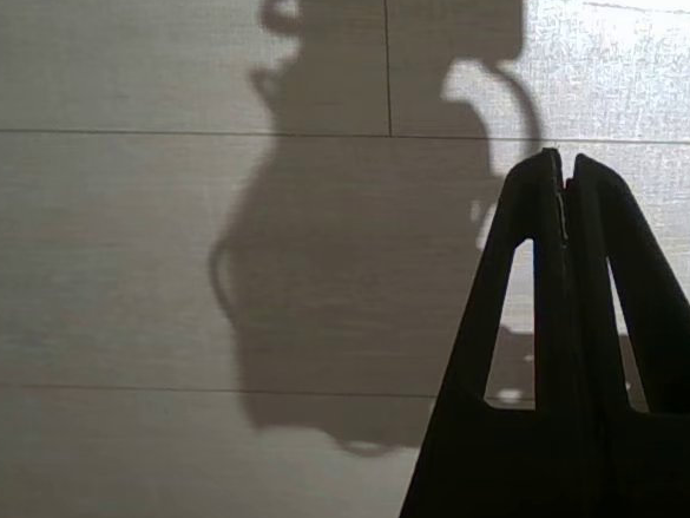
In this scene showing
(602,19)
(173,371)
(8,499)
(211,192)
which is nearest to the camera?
(602,19)

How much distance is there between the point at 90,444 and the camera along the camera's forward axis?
621mm

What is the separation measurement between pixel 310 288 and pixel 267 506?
0.640 feet

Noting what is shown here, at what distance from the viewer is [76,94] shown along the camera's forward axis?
0.497 metres

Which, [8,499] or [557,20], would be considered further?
[8,499]

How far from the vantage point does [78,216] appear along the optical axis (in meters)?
0.534

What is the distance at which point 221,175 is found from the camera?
50.0 cm

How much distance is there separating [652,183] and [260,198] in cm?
24.5

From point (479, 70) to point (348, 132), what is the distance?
0.289 ft

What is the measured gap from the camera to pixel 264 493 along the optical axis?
1.999ft

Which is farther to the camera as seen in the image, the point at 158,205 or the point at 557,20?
the point at 158,205

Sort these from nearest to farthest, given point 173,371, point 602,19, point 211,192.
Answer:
point 602,19, point 211,192, point 173,371

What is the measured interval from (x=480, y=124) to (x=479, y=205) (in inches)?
2.06

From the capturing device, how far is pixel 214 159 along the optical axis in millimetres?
496

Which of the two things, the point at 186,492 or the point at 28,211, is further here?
the point at 186,492

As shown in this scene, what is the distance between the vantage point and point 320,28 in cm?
44.7

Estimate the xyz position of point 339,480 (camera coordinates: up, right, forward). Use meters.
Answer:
(-0.163, -0.001, 0.590)

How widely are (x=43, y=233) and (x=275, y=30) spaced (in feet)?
0.695

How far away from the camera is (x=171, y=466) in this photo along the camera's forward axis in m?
0.615

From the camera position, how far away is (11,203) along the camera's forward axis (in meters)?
0.540

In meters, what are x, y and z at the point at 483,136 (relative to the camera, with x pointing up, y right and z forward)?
(0.074, 0.083, 0.454)

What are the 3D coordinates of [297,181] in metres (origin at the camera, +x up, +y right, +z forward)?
(0.049, -0.027, 0.491)

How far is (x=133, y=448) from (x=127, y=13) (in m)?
0.319
